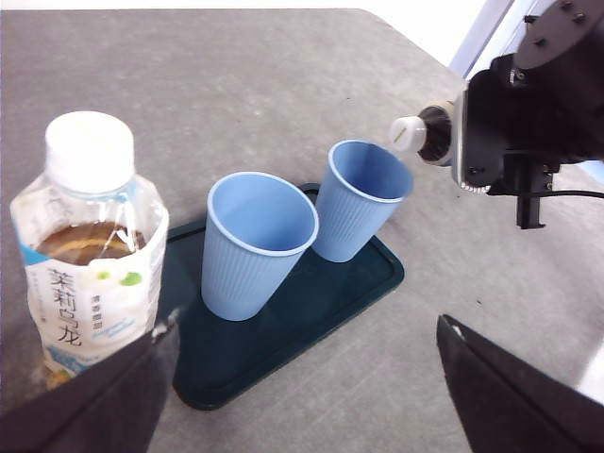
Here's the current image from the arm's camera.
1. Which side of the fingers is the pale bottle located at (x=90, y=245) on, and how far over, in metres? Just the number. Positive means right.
-0.091
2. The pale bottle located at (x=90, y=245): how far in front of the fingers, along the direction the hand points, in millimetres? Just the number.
58
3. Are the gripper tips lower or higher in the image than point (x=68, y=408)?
higher
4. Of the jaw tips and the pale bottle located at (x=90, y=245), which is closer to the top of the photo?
the pale bottle located at (x=90, y=245)
